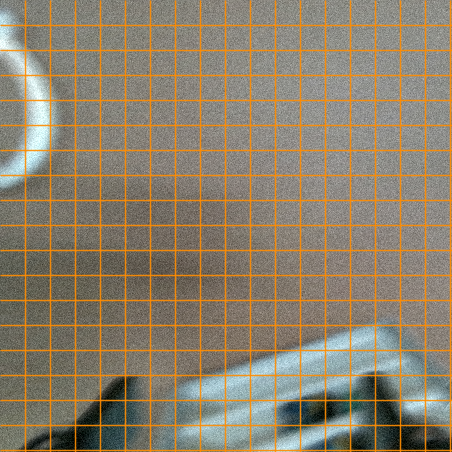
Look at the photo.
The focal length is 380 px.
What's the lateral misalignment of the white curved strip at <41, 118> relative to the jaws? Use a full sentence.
The TCP must translate sideways to align with the white curved strip at <41, 118>, by 218 mm to the left.

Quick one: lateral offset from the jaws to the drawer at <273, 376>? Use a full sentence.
The side offset from the fingertips to the drawer at <273, 376> works out to 7 mm to the right.

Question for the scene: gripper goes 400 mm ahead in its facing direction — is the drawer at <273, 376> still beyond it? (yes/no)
No

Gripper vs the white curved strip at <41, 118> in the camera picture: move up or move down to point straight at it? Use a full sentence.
In the gripper's camera frame, the direction toward the white curved strip at <41, 118> is up.

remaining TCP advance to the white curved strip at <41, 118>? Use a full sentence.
To be level with the white curved strip at <41, 118>, the gripper must still advance 218 mm.

